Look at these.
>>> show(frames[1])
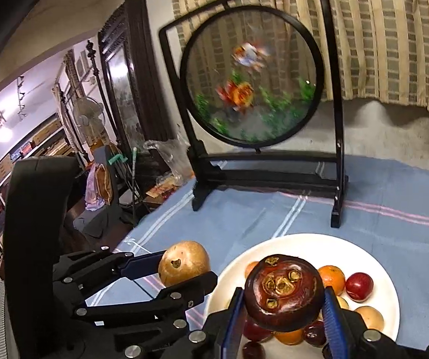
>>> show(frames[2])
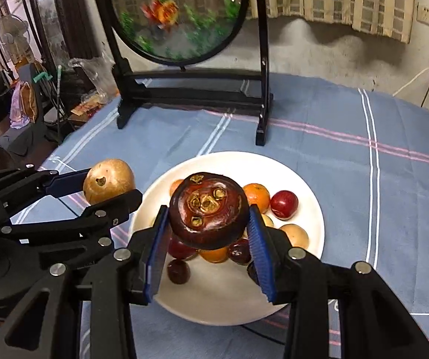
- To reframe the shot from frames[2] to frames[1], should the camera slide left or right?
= left
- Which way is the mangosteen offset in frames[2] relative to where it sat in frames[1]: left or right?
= left
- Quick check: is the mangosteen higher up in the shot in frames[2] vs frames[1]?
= yes
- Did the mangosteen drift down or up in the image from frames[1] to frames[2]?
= up
